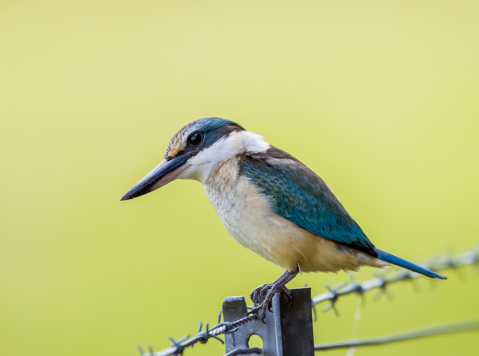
Find the depth of the kingfisher. Round it. Tell me briefly.
Approximately 18 inches.

